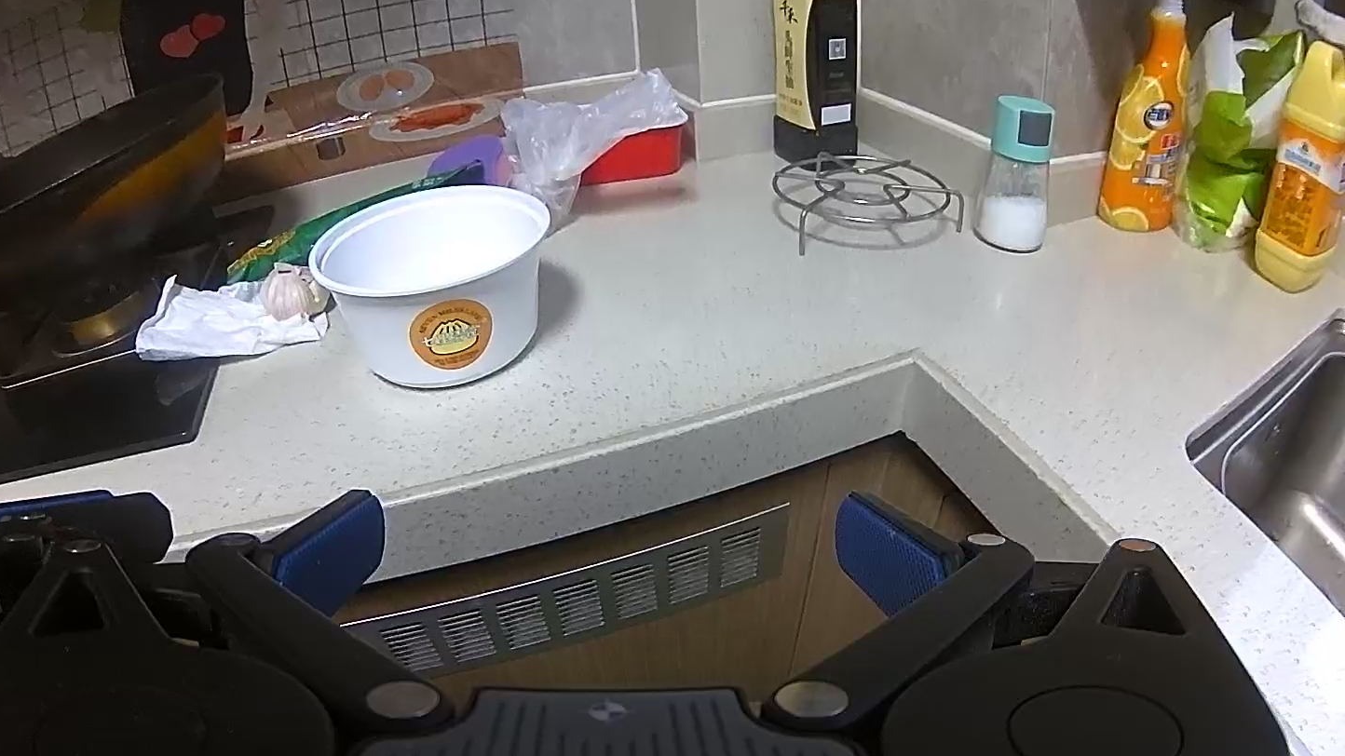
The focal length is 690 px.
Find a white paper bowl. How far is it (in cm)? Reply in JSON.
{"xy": [441, 249], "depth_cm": 45.9}
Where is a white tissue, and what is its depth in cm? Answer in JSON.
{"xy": [193, 324], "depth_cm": 43.9}
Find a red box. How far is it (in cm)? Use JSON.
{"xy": [644, 155], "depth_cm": 65.5}
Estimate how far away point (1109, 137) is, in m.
0.501
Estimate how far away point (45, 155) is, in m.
0.528
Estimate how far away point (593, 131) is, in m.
0.530
